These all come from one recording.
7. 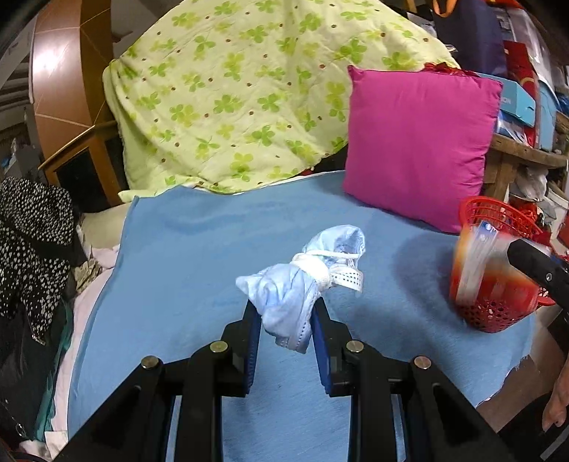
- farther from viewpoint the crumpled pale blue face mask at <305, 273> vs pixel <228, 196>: pixel <228, 196>
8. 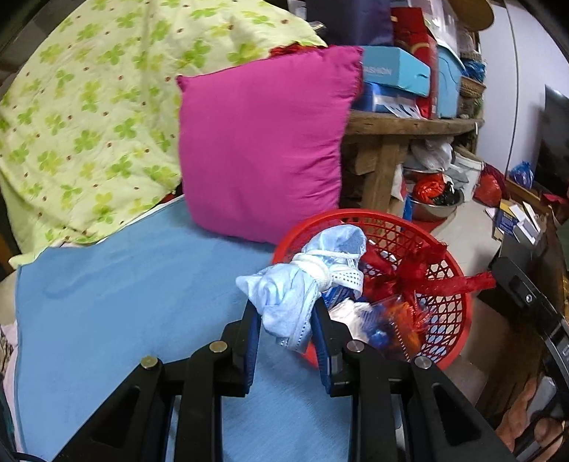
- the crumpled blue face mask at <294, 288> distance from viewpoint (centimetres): 9.8
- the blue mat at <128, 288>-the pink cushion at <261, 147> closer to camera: pink cushion
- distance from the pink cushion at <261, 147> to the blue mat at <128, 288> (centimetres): 39.2
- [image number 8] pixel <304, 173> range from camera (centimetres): 33.1
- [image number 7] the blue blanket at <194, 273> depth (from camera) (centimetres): 45.2
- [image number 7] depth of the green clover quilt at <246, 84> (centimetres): 85.9
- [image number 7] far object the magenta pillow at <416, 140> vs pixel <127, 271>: pixel <127, 271>
